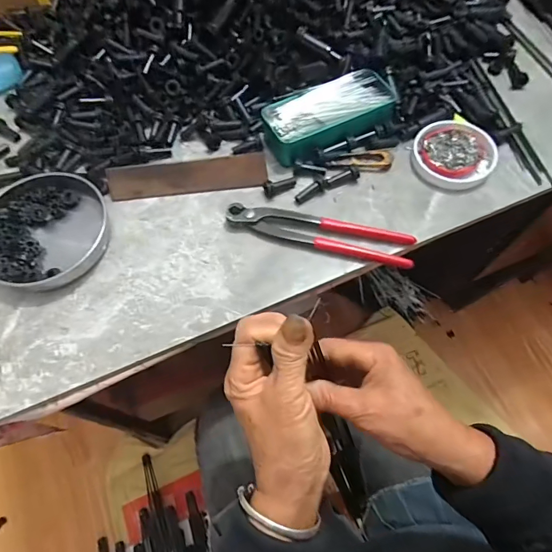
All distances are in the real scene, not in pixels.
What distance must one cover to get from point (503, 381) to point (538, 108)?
908mm

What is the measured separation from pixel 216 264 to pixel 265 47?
0.937ft

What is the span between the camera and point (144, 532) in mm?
981

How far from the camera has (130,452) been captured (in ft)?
3.580

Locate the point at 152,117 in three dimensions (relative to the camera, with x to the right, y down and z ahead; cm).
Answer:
(-16.0, -20.4, 51.6)

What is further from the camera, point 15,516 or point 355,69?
point 15,516

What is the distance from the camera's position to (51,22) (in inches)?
23.88

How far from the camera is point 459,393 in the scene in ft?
3.779

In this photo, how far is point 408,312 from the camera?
1.244 m

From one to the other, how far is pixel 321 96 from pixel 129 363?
0.391 meters

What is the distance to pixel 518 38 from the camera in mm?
598

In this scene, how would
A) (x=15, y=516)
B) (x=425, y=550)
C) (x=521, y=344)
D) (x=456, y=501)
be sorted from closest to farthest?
(x=456, y=501)
(x=425, y=550)
(x=15, y=516)
(x=521, y=344)

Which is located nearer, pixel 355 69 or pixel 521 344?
pixel 355 69

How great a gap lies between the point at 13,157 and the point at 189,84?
0.246 m

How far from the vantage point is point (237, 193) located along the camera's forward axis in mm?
471

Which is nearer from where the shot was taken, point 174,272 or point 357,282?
point 174,272

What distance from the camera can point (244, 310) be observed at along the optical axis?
1.315ft

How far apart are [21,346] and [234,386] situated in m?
0.254

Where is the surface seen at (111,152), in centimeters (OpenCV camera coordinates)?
(-19.8, -14.8, 47.6)

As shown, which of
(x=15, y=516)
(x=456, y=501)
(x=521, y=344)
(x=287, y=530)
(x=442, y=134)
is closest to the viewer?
(x=287, y=530)

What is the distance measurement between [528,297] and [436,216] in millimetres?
1106

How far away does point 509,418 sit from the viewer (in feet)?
3.787

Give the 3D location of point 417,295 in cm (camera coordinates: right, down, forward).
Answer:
(42.7, 6.1, 123.8)
